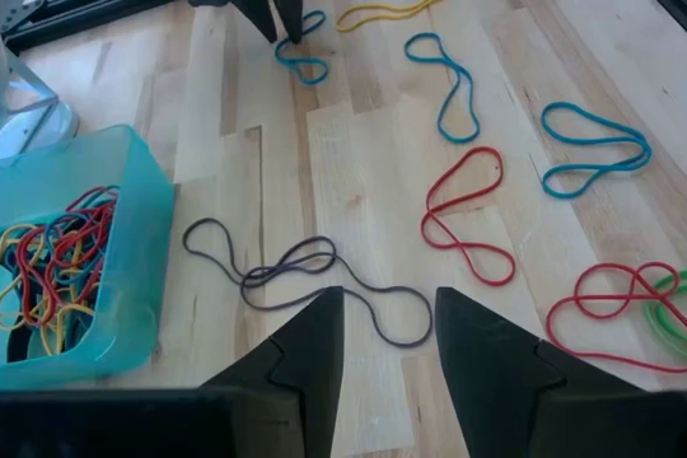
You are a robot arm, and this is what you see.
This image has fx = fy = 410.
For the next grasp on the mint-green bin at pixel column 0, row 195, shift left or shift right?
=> left
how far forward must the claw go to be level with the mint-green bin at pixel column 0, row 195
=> approx. 10.3 in
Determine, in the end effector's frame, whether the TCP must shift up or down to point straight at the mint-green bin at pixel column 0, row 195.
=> down
